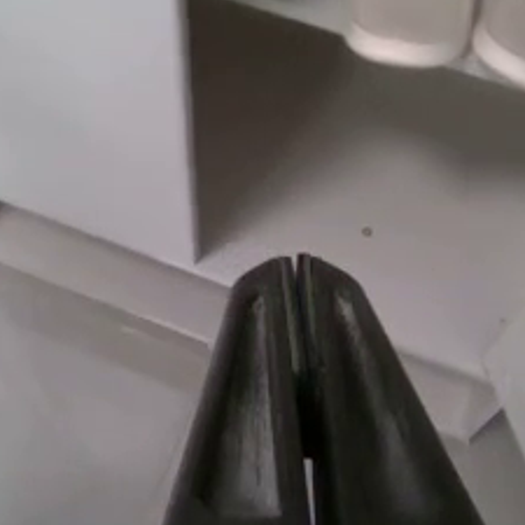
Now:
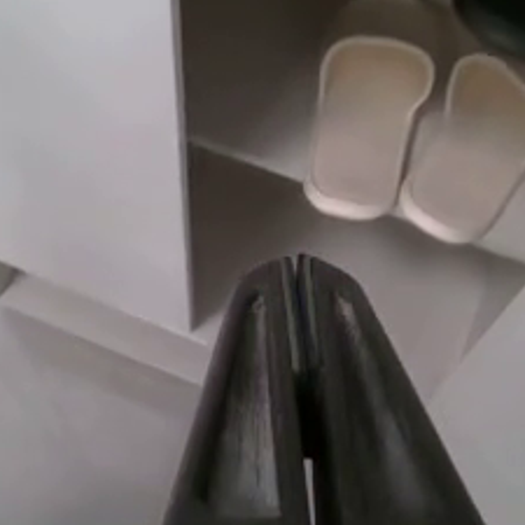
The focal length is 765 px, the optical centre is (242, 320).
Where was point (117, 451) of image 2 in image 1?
[110, 422]
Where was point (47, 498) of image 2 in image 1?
[27, 478]
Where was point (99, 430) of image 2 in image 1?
[88, 398]
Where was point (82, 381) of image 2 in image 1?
[69, 341]
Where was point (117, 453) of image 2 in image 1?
[110, 425]
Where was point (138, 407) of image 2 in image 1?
[135, 370]
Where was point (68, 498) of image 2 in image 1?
[52, 478]
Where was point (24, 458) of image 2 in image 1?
out of view
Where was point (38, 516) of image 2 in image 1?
[16, 501]
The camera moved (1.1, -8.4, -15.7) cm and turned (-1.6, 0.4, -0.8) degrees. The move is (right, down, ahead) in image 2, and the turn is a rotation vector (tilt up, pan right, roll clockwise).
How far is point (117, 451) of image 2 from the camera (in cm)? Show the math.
Match in image 1: (110, 422)
Lens distortion: small
Corrected for the turn = (110, 422) rotated by (1.6, -0.4, 0.8) degrees = (104, 399)
Disparity in y = 399 − 451 = -52 px
Pixels from centre = 399 − 320 = 79 px
Depth = (focal length × move down − pixels from centre × move ahead) ÷ disparity = (765 × (-8.4) − 79 × (-15.7)) ÷ (-52) = (-6426 − (-1240.3)) ÷ (-52) = -5185.7 ÷ (-52) = 99.7 cm
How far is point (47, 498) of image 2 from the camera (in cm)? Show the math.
Match in image 1: (27, 478)
Lens distortion: small
Corrected for the turn = (27, 478) rotated by (1.6, -0.4, 0.8) degrees = (20, 453)
Disparity in y = 453 − 498 = -45 px
Pixels from centre = 453 − 320 = 133 px
Depth = (focal length × move down − pixels from centre × move ahead) ÷ disparity = (765 × (-8.4) − 133 × (-15.7)) ÷ (-45) = (-6426 − (-2088.1)) ÷ (-45) = -4337.9 ÷ (-45) = 96.4 cm
